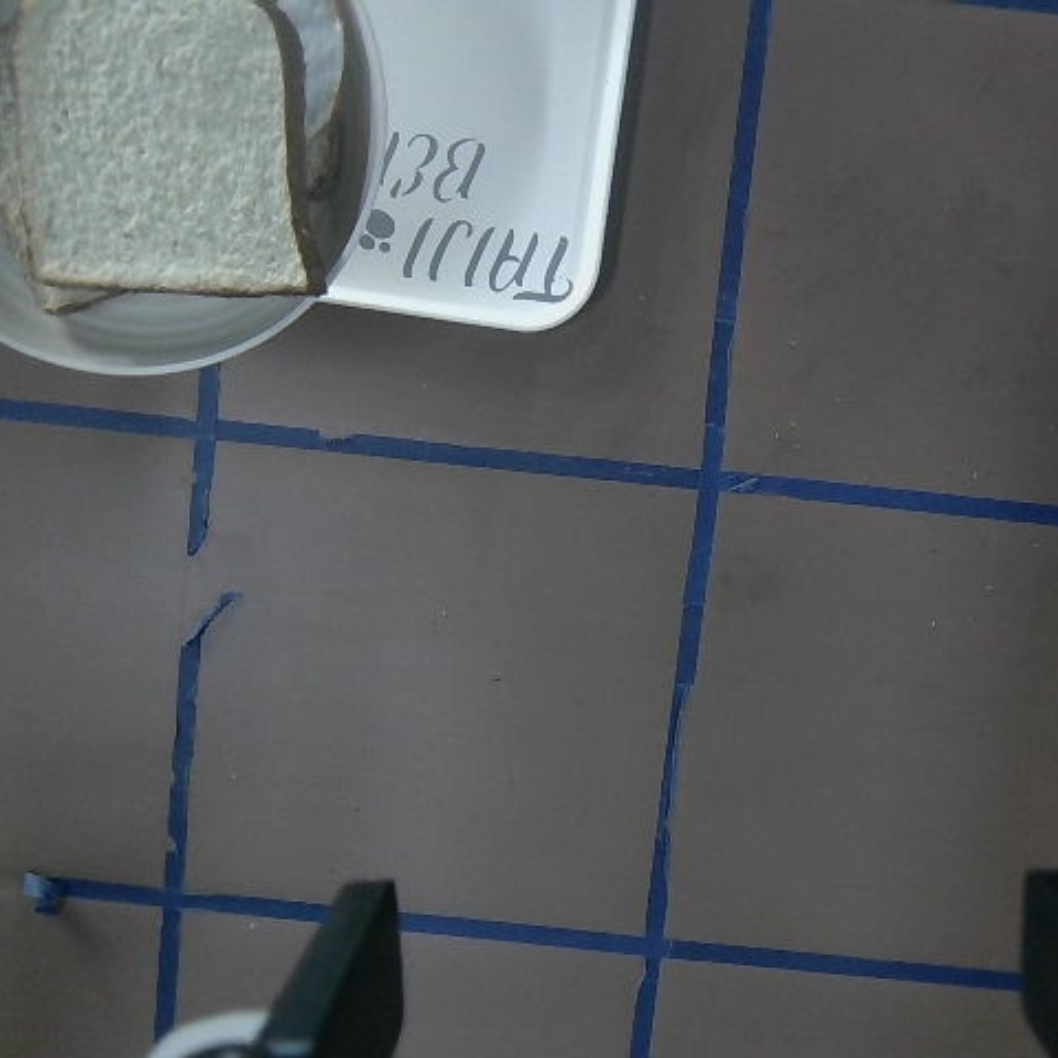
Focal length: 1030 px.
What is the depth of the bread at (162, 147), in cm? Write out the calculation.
Physical span ≈ 9.5 cm
Edge pixels: (20, 147), (305, 147)
Span in pixels = 305 − 20 = 285 px
Depth = focal length × physical span / span in pixels = 1030 × 9.5 / 285 = 34.3 cm
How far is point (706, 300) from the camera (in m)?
0.483
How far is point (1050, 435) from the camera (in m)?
0.488
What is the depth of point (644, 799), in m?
0.505
